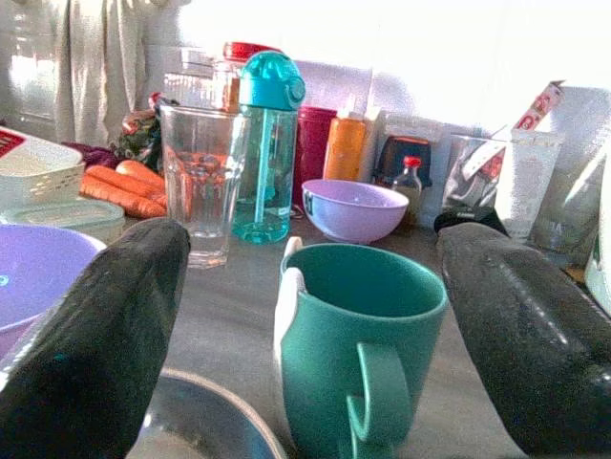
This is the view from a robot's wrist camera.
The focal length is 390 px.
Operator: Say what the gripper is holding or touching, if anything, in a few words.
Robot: Nothing that can be clearly seen.
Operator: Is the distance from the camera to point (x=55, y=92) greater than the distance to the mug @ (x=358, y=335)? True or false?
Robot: True
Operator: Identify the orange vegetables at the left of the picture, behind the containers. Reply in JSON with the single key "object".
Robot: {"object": "carrots"}
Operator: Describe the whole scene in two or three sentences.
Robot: A cluttered grey counter stands against a pale wall, with a curtain at the upper left. Cups, bowls, bottles, a drinking glass and some vegetables are spread across it. Two dark gripper fingers reach in from the left and right sides of the view.
